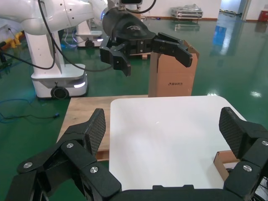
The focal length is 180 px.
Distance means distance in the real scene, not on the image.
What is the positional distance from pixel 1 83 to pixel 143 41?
3023 mm

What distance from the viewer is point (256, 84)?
2432mm

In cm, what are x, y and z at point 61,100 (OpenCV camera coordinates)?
(-84.2, 0.3, 223.9)

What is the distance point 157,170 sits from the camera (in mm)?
560

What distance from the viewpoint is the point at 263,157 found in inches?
3.19

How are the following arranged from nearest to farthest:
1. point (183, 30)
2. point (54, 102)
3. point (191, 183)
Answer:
1. point (191, 183)
2. point (54, 102)
3. point (183, 30)

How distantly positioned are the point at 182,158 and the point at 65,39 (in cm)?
458.0

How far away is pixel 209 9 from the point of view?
5.92 metres

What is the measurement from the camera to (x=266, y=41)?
4.11m

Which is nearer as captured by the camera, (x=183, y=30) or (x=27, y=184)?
(x=27, y=184)

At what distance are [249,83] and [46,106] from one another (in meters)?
2.70

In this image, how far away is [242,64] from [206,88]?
1175 mm

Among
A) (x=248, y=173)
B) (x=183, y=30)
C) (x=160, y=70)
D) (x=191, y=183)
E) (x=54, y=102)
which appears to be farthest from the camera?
(x=183, y=30)

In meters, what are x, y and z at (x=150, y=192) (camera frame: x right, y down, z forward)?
(0.006, 0.034, 0.067)

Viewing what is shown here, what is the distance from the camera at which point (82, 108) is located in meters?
1.97

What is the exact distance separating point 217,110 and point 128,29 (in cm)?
61.0

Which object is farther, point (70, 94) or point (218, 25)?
point (218, 25)

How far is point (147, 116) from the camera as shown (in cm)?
79.3

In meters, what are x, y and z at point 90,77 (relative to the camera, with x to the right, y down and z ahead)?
(-0.663, -0.357, 2.894)

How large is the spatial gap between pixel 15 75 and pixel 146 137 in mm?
2942

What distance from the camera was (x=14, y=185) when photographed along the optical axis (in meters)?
0.08

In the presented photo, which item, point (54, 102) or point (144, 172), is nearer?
point (144, 172)

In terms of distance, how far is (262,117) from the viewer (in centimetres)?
184.7
